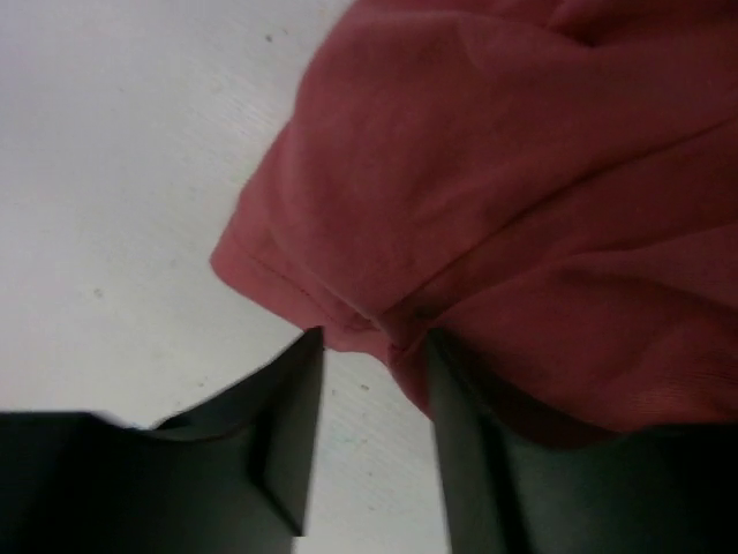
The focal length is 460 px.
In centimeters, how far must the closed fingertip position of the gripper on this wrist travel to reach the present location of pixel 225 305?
9.0

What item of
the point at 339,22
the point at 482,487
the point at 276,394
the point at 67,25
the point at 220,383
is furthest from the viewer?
the point at 220,383

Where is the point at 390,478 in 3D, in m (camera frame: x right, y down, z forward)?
(0.006, 0.098, 0.228)

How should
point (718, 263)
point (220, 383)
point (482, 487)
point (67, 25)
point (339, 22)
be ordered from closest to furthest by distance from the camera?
point (482, 487), point (718, 263), point (339, 22), point (67, 25), point (220, 383)

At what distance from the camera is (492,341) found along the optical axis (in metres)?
0.134

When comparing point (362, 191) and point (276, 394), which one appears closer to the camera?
point (276, 394)

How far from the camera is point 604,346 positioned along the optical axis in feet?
0.412

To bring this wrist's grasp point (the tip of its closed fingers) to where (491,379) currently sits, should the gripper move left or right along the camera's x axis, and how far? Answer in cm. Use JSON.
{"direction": "right", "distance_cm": 2.7}

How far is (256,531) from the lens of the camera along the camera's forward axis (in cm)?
7.1

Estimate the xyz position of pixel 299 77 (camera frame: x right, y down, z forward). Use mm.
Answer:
(-28, -74, 161)

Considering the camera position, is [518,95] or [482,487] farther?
[518,95]

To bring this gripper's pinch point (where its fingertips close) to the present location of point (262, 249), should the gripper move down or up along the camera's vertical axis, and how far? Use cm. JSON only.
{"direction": "up", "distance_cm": 3.0}

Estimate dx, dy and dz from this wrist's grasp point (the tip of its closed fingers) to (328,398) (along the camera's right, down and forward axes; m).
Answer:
(-0.023, 0.037, 0.067)

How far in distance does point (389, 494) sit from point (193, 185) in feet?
0.578

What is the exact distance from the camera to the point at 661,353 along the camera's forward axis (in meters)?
0.122

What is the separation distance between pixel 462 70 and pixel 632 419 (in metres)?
0.107

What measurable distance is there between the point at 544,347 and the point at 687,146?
6.4 cm

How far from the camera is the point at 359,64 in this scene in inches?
5.12

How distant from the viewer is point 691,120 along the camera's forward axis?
11.4cm

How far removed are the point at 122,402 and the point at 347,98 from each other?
21.1 cm

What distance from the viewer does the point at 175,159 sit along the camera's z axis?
18.4cm

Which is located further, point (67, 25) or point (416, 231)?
point (67, 25)

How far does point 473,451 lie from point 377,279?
0.071 m

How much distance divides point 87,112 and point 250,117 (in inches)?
2.86

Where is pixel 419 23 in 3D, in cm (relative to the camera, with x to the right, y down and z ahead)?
(1.1, -7.2, 12.4)

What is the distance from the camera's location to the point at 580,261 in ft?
0.410

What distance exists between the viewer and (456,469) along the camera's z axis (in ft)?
0.297
